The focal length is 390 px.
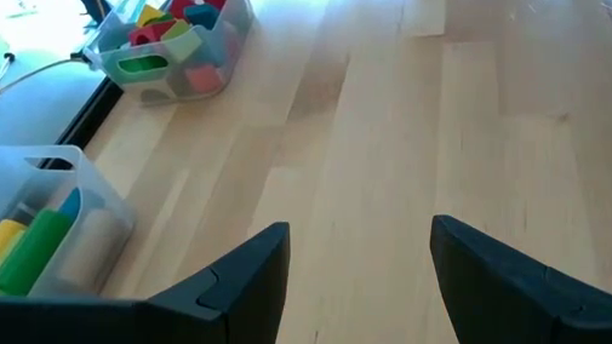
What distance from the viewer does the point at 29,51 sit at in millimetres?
2934

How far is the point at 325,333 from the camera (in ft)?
0.822

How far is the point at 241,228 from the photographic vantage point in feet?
1.046

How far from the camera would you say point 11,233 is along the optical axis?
0.346 metres

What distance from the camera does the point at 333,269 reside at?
27.5 centimetres

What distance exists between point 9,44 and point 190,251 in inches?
148.16

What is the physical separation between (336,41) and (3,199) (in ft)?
1.204

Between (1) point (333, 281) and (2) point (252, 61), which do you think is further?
(2) point (252, 61)

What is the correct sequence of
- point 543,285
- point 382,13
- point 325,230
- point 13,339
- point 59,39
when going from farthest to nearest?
1. point 59,39
2. point 382,13
3. point 325,230
4. point 543,285
5. point 13,339

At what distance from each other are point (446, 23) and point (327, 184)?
222 millimetres

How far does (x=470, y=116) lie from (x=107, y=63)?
1.208 ft

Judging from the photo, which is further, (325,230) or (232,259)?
(325,230)

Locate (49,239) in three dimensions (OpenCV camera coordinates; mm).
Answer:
(-196, 51, 300)

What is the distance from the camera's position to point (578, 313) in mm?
57

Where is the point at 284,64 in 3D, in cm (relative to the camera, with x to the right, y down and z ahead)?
(-2.4, -11.9, 43.6)

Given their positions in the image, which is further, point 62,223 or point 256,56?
point 256,56

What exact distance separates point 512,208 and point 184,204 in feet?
0.865

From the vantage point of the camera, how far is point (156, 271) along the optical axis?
317 mm

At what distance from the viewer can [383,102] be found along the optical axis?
35.9 centimetres

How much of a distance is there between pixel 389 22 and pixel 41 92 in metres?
2.732

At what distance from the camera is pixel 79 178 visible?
1.000ft

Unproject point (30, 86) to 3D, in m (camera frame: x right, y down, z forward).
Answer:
(-1.815, -0.564, 2.585)

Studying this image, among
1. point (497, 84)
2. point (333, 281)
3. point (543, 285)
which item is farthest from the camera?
point (497, 84)
